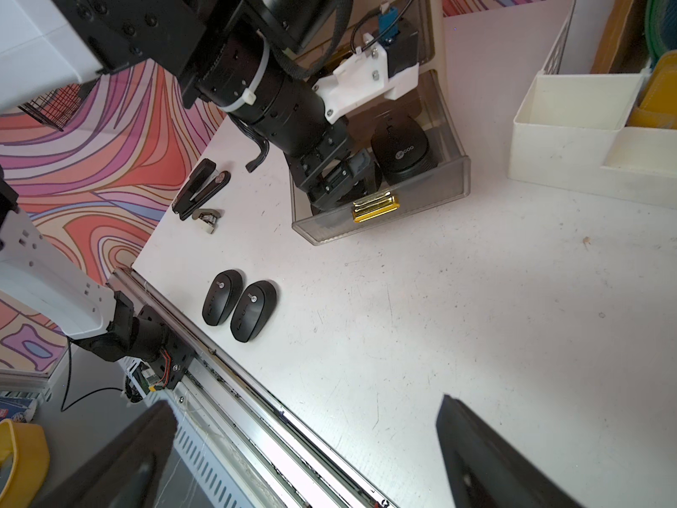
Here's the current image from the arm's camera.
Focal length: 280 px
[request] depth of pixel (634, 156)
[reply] Around 32 cm.
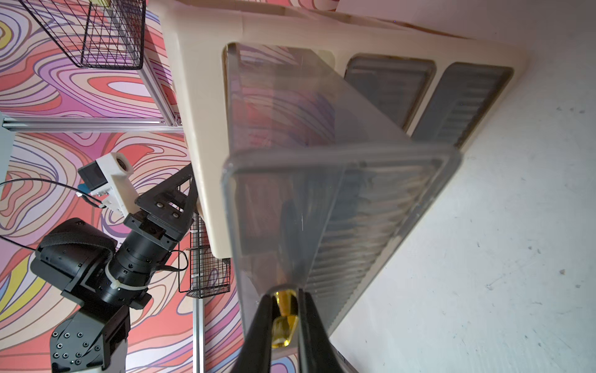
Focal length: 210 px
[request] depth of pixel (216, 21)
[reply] Around 10 cm.
